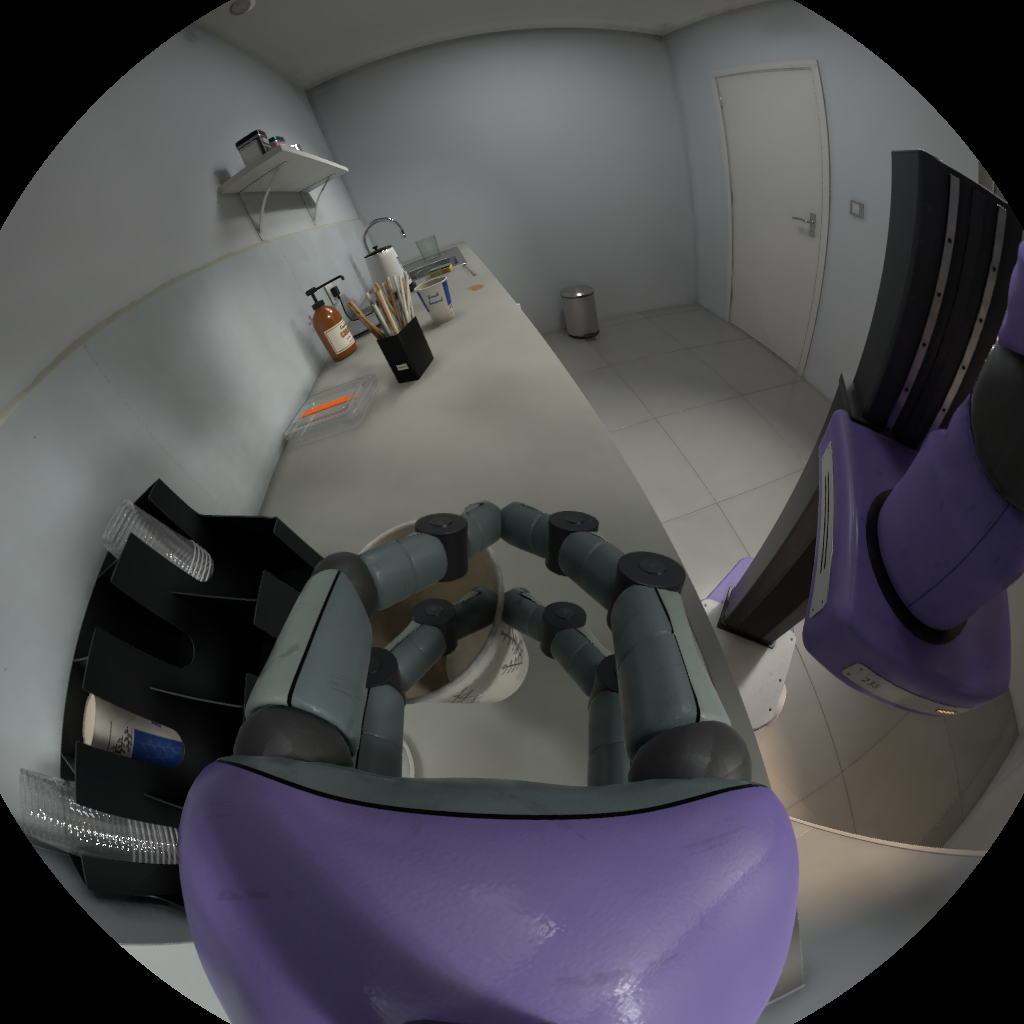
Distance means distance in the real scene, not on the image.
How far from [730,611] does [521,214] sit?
101.01 inches

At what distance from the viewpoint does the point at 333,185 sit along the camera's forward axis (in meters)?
1.194

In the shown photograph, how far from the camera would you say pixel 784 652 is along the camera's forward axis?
0.709m

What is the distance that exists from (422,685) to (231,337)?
76.3cm

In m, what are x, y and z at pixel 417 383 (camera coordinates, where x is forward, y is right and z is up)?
(0.625, -0.180, 0.245)

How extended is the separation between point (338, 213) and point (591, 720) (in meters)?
2.232

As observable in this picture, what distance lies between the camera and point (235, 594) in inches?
12.52

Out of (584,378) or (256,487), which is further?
(584,378)

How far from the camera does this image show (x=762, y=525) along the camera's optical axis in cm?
119.6

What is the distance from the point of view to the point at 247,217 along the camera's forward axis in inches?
20.70

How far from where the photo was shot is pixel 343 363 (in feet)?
2.766

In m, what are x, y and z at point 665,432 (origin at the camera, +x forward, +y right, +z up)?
(1.625, 0.771, 0.399)

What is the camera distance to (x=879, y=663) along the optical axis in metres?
0.145

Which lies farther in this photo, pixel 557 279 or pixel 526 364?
pixel 557 279

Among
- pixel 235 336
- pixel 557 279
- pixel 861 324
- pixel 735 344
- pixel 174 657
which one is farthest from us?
pixel 557 279

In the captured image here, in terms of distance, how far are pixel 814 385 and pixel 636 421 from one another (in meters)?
1.339

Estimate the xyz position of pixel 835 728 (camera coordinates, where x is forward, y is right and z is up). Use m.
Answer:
(0.662, 1.093, -0.731)

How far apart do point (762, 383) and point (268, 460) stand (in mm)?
2402

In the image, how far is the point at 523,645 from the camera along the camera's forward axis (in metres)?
0.200

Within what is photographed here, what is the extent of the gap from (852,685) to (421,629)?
360 mm

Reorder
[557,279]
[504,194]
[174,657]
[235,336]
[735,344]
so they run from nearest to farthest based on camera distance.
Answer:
[174,657] < [235,336] < [504,194] < [735,344] < [557,279]

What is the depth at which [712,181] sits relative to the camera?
1.417 m

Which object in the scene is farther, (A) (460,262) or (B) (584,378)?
(B) (584,378)
